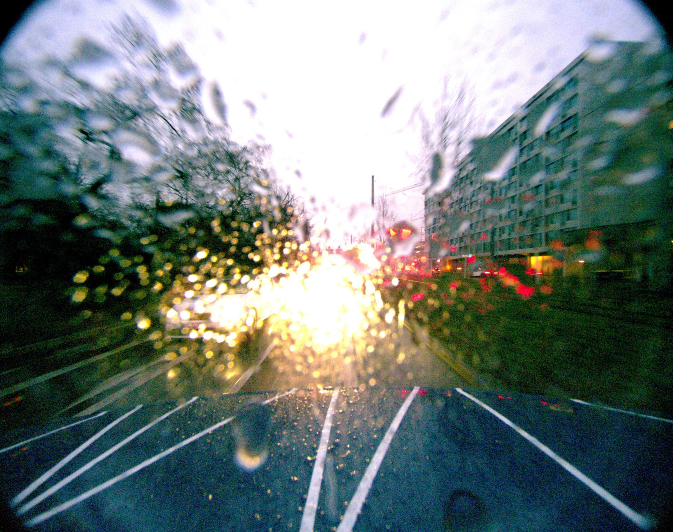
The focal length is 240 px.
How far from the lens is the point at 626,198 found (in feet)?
112

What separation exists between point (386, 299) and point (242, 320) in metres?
7.13

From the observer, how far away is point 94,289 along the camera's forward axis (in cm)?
949

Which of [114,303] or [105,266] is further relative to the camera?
[105,266]

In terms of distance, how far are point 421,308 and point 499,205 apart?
56148 mm

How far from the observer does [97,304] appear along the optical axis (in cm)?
851

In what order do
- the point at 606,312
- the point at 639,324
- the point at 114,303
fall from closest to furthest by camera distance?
the point at 639,324, the point at 606,312, the point at 114,303

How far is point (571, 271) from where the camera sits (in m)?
38.7

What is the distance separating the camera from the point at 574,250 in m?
37.4

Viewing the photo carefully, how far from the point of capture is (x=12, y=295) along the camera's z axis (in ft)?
48.9

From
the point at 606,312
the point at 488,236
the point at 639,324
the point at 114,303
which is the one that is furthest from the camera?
the point at 488,236

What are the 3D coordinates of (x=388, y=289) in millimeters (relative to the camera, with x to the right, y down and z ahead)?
(3314, 1351, 15521)

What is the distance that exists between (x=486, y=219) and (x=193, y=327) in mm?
66803

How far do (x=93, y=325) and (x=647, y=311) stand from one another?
17416 millimetres

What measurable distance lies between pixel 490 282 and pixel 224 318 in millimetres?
24019

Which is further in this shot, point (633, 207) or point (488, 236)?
point (488, 236)

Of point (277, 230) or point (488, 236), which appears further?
point (488, 236)

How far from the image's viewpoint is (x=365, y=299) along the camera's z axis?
39.2ft

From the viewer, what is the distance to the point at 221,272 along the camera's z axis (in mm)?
17240

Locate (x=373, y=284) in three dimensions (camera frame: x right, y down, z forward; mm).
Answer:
(2940, 1309, 19609)

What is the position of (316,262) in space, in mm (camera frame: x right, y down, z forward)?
(-6514, -1824, 72621)

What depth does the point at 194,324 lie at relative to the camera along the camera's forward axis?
15.8 feet

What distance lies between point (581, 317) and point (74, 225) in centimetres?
1943
